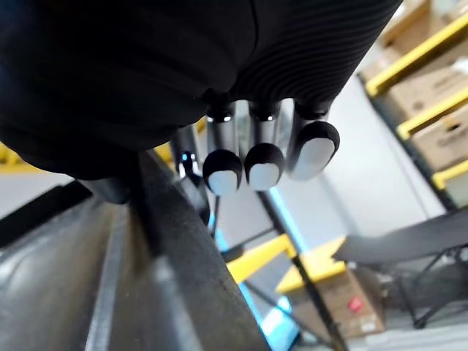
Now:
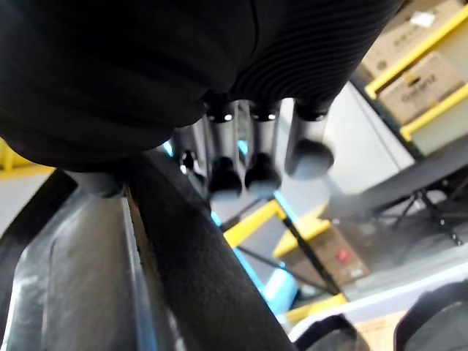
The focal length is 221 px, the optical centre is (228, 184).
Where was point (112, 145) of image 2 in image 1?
on the gripper
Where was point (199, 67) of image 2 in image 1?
on the gripper
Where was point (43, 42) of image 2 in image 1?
on the gripper
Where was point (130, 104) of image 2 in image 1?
on the gripper
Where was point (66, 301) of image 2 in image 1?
out of view
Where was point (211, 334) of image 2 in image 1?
out of view
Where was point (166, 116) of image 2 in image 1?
on the gripper
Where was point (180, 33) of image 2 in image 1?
on the gripper
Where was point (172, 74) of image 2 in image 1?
on the gripper
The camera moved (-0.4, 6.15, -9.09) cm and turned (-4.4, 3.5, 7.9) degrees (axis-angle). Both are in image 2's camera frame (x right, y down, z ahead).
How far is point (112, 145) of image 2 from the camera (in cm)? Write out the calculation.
In image 1: it moves with the camera, so can't triangulate
Depth by eye ≈ 6.5 cm
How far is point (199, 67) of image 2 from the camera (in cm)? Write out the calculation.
In image 1: it moves with the camera, so can't triangulate
Depth by eye ≈ 5.9 cm
